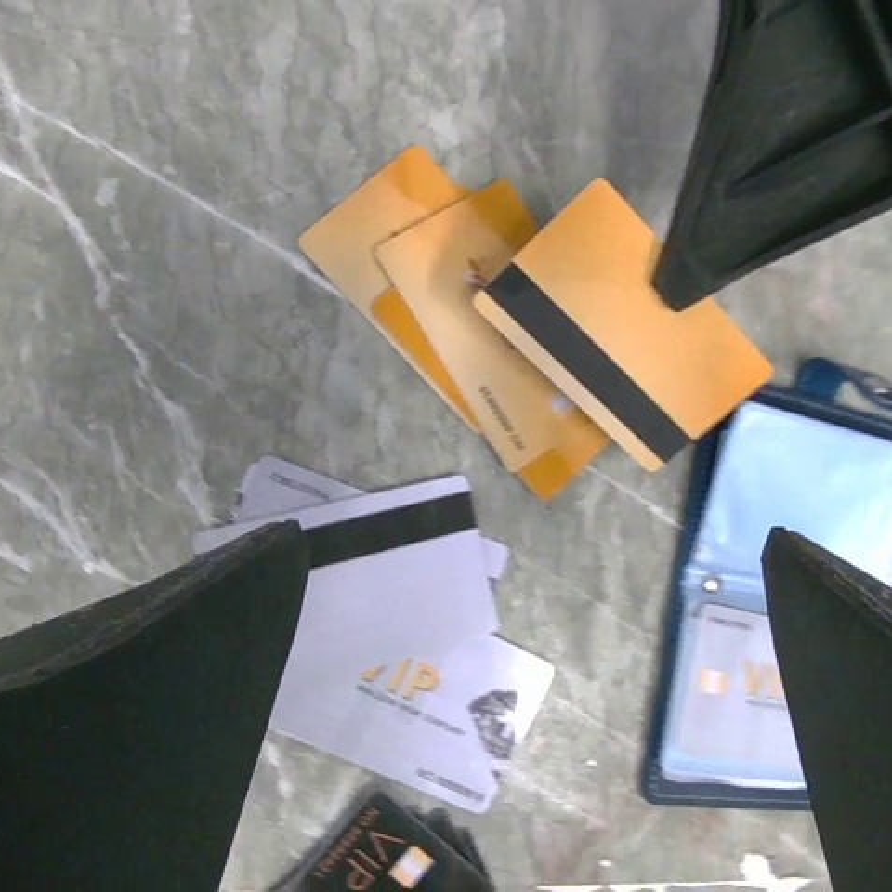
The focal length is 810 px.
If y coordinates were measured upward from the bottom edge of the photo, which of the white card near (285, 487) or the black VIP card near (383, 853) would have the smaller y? the black VIP card
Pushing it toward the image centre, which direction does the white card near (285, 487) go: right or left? right
